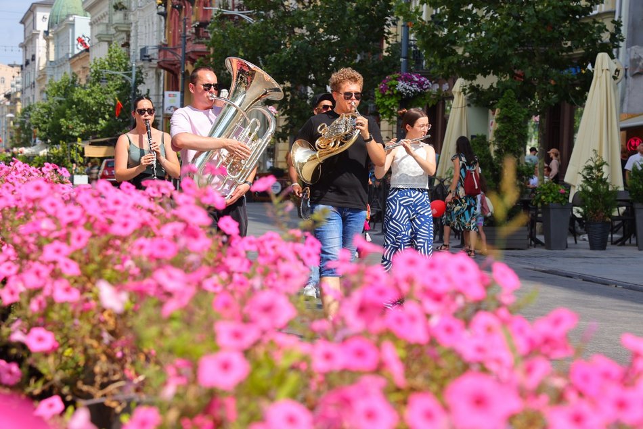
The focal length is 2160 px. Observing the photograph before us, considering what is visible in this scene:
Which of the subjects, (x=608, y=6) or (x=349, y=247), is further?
(x=608, y=6)

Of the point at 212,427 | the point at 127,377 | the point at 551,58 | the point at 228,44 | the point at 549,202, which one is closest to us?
the point at 212,427

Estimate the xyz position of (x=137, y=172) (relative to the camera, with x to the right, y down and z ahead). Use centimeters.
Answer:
(-125, -28, 1475)

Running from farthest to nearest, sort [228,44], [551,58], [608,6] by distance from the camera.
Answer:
[228,44]
[608,6]
[551,58]

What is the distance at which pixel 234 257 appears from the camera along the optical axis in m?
7.17

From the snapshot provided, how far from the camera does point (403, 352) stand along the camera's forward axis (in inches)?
197

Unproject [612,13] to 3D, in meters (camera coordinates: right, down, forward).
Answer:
(6.62, -4.57, 49.25)

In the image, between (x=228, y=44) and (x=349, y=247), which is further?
(x=228, y=44)

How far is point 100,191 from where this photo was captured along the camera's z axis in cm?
793

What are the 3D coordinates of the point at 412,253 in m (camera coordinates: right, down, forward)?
(0.24, 0.10, 5.70)

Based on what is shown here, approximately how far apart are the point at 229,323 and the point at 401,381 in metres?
0.44

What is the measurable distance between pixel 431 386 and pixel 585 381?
0.35 m

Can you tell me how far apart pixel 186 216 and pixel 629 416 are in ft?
8.32

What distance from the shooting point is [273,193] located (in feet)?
23.8

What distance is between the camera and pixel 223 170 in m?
11.9

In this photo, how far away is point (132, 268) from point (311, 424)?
2.26 m

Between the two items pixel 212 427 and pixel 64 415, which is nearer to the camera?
pixel 212 427

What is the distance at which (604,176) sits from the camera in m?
36.6

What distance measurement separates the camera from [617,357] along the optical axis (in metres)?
13.6

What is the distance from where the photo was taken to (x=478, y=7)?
4129 cm

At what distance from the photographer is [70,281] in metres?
6.89

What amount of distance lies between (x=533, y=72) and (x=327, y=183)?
2672 centimetres

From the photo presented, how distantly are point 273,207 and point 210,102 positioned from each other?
6288 mm
